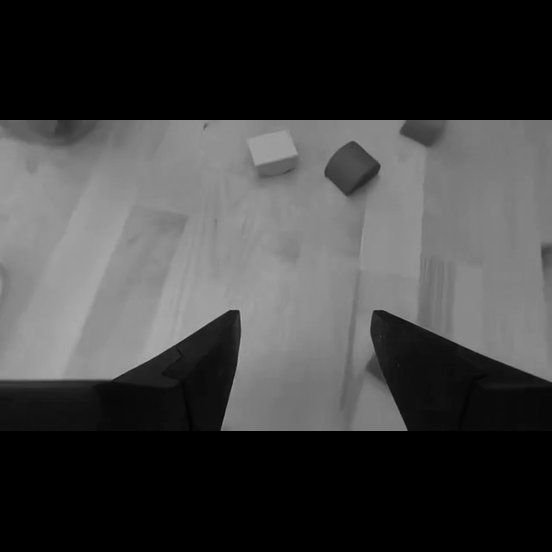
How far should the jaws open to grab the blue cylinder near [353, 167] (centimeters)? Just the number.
3.4
